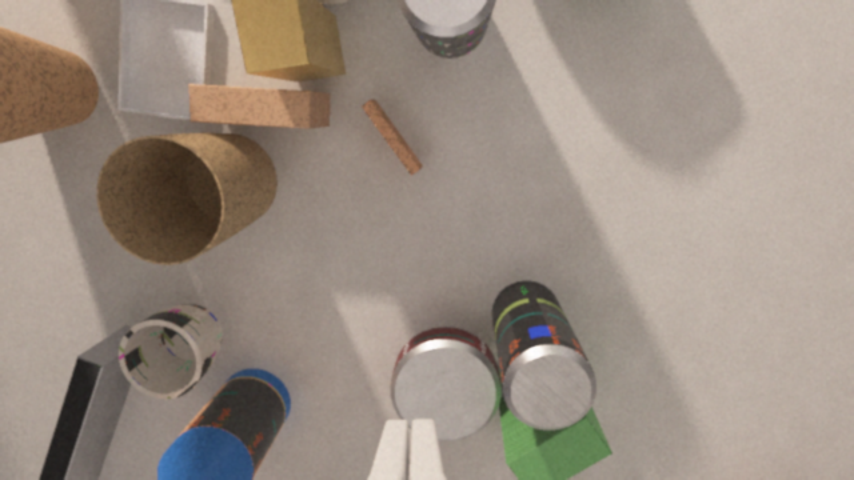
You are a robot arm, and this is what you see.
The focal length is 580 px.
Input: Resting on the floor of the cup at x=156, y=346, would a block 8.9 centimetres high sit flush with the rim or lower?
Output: no
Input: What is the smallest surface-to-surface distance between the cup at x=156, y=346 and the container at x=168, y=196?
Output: approximately 6.4 centimetres
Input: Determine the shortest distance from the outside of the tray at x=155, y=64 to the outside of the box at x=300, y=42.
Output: approximately 5.4 centimetres
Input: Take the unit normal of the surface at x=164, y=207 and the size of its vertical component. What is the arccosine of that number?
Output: approximately 88 degrees
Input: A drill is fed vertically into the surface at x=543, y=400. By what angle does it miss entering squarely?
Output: approximately 0 degrees
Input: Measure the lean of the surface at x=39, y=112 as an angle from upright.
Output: approximately 8 degrees
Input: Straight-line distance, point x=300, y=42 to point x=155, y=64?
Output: approximately 17.3 centimetres
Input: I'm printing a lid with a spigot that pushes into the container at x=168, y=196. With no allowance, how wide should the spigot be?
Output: approximately 7.4 centimetres
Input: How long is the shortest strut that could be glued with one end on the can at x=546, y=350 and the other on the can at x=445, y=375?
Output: approximately 1.4 centimetres
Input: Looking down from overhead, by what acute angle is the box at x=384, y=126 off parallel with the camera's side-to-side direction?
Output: approximately 54 degrees
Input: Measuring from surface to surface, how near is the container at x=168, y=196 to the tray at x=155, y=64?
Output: approximately 1.0 centimetres
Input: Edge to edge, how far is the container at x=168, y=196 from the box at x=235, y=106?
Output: approximately 0.7 centimetres
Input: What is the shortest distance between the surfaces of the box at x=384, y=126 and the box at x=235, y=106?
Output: approximately 2.8 centimetres
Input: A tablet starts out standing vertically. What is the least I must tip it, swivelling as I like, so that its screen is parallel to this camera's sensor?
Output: approximately 77 degrees
